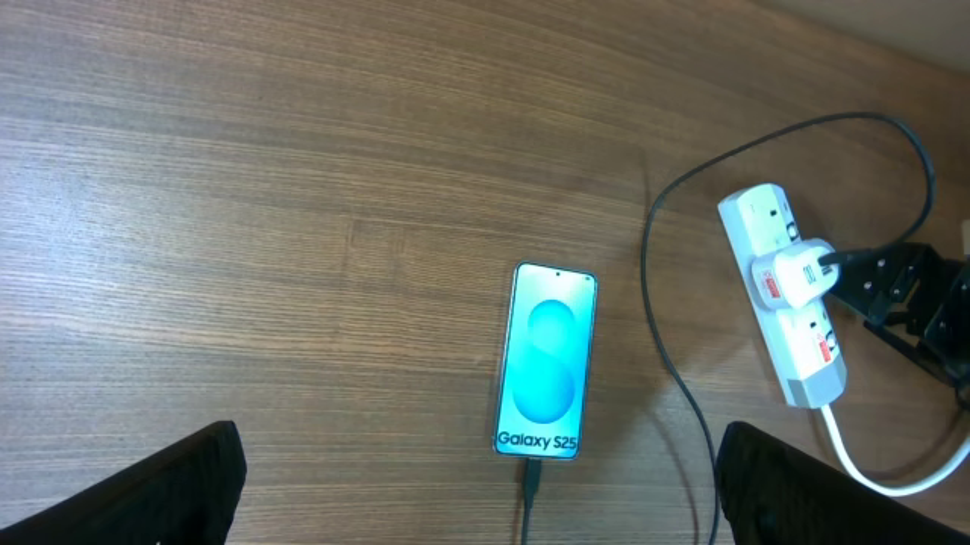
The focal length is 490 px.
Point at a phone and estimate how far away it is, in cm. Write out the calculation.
Pixel: (553, 292)
Endpoints: (534, 456), (558, 269)
Span in the image = √((558 − 534)² + (456 − 269)²) = 189 px
Physical span ≈ 14.5 cm
Distance = focal length × physical span ÷ span in the image = 490 × 14.5 ÷ 189 = 37.6 cm
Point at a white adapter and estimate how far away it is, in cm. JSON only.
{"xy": [785, 286], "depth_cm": 40.2}
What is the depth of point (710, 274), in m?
0.445
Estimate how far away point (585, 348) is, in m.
0.390
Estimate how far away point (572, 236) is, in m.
0.406
